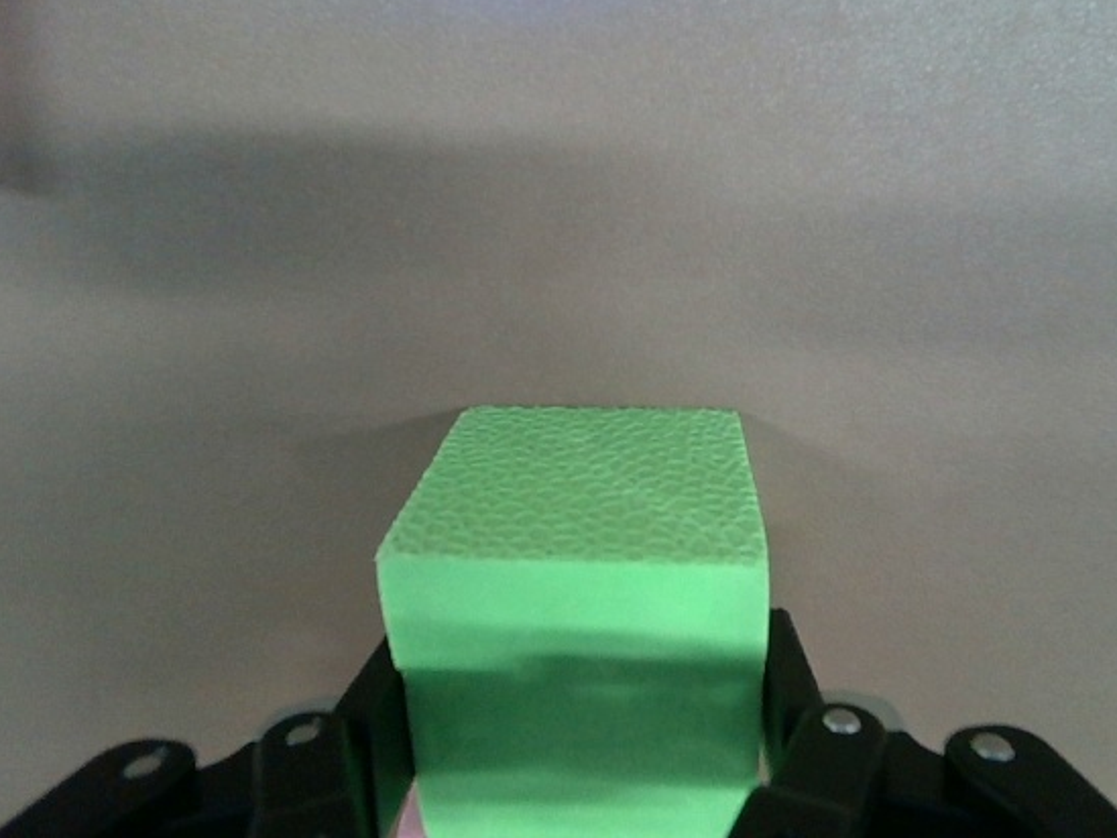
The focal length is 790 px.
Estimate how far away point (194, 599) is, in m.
0.191
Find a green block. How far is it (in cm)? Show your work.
Position in the image: (572, 572)
Edges: (385, 622), (766, 622)
Apparent size = 766 - 385 = 381 px
Real size ≈ 6.1 cm
Distance from the camera = focal length × real size / apparent size = 790 × 6.1 / 381 = 12.6 cm
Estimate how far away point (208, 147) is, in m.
0.158
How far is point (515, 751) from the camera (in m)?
0.134
